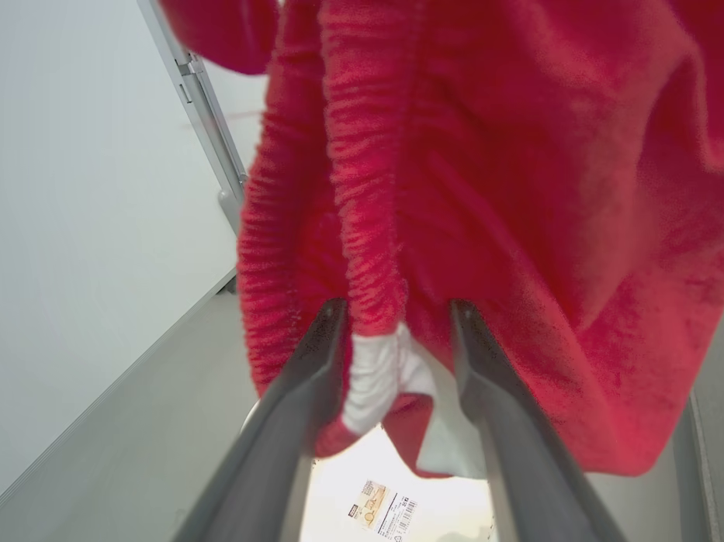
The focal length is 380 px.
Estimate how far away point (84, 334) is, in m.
0.604
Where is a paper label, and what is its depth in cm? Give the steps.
Location: (382, 509)
Edge pixels: (356, 499), (409, 523)
Size in the image = √((409 − 356)² + (523 − 499)²) = 58 px
Real size ≈ 7.6 cm
Depth = focal length × real size / size in the image = 380 × 7.6 / 58 = 49.8 cm
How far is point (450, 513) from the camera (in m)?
0.471
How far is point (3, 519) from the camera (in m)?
0.568
